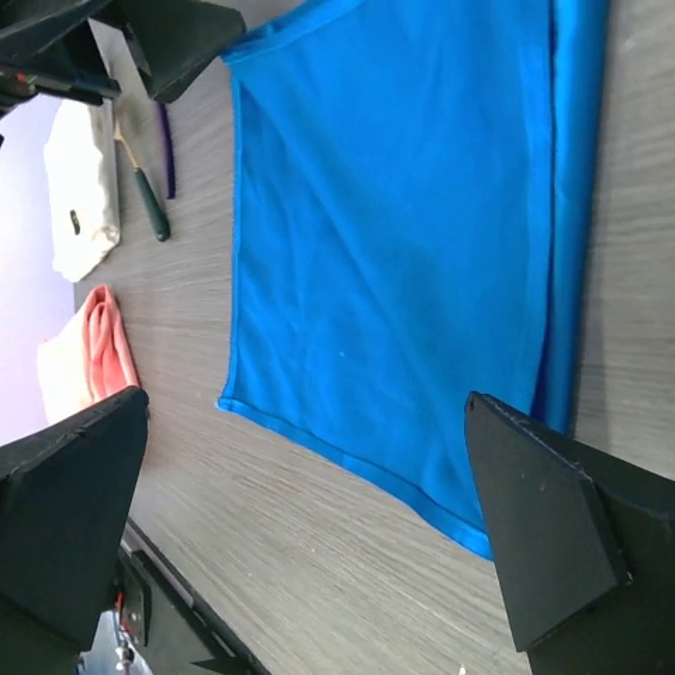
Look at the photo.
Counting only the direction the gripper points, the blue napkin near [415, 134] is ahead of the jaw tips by 13.6 cm.
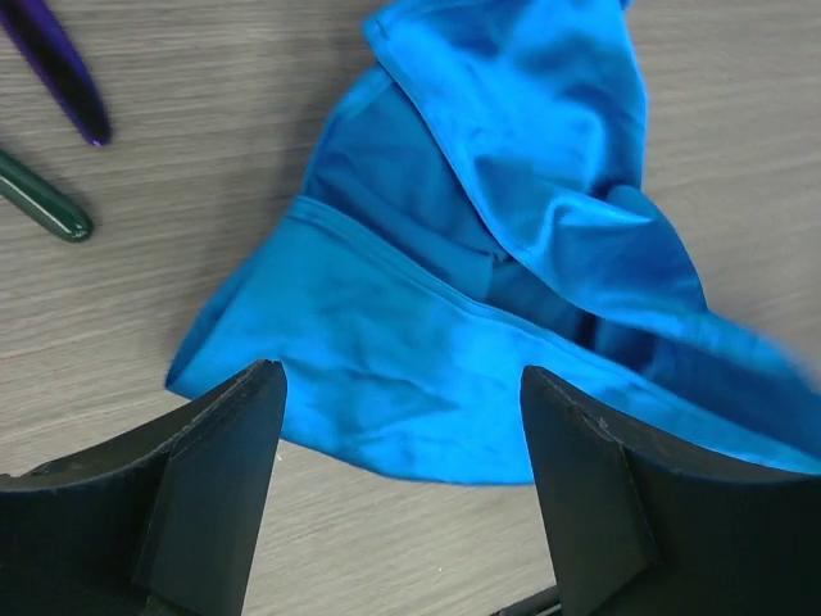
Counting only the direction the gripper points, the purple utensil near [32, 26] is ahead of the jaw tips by 12.0 cm.
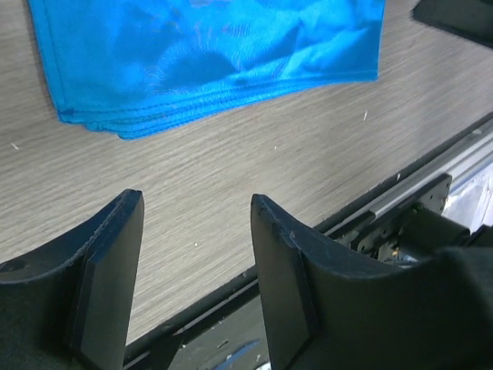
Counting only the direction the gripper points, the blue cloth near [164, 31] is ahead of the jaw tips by 8.5 cm.
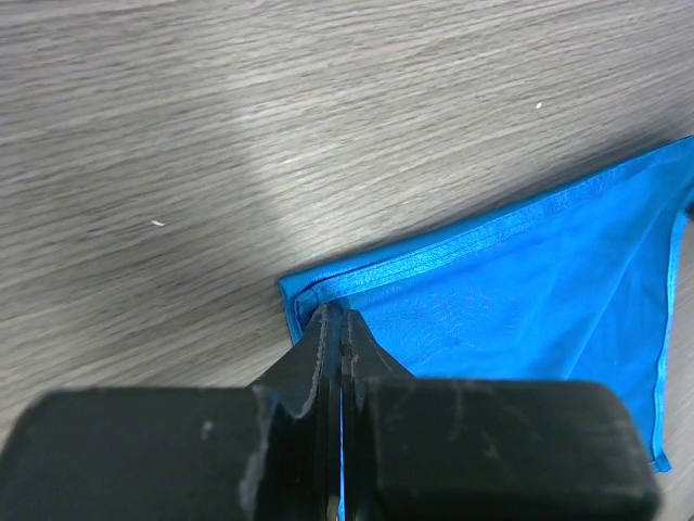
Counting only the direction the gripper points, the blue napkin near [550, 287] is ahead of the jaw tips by 4.2 cm.
